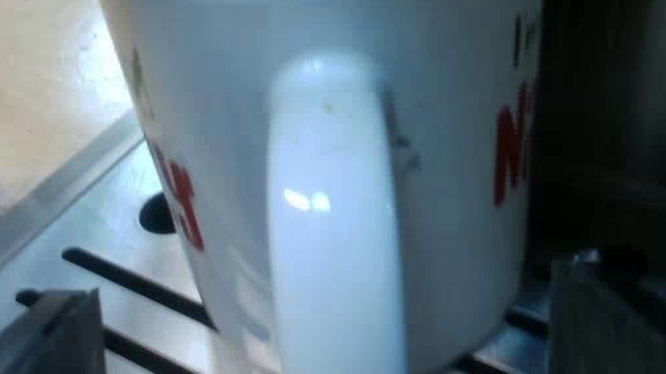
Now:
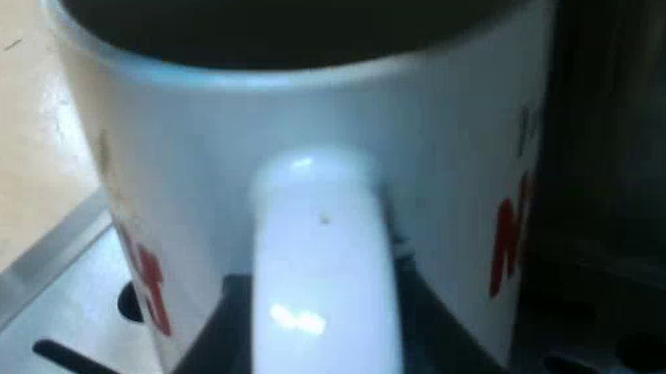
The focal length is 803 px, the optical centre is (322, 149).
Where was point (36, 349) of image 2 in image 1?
[64, 256]
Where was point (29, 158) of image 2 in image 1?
[51, 99]
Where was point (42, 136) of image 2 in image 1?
[64, 79]
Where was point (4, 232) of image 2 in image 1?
[29, 167]
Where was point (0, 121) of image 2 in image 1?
[23, 65]
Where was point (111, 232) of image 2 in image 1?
[133, 155]
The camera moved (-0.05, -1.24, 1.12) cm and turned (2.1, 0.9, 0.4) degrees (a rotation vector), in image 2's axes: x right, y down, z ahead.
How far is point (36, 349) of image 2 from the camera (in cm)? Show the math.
Match in image 1: (64, 256)
Lens distortion: small
With the camera's turn undone = (64, 256) rotated by (-2.1, -0.9, -0.4) degrees = (49, 289)
Disparity in y = 289 - 349 = -60 px
Pixels from centre = 289 - 149 = 140 px
Depth = (focal length * move down - pixels from centre * move ahead) / disparity = (803 * (-1.24) - 140 * 1.12) / (-60) = (-995.72 - 156.8) / (-60) = -1152.52 / (-60) = 19.2 cm
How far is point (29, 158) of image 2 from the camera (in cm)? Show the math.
Match in image 1: (51, 99)
Lens distortion: small
With the camera's turn undone = (51, 99) rotated by (-2.1, -0.9, -0.4) degrees = (37, 130)
Disparity in y = 130 - 158 = -28 px
Pixels from centre = 130 - 149 = -19 px
Depth = (focal length * move down - pixels from centre * move ahead) / disparity = (803 * (-1.24) - (-19) * 1.12) / (-28) = (-995.72 - (-21.28)) / (-28) = -974.44 / (-28) = 34.8 cm
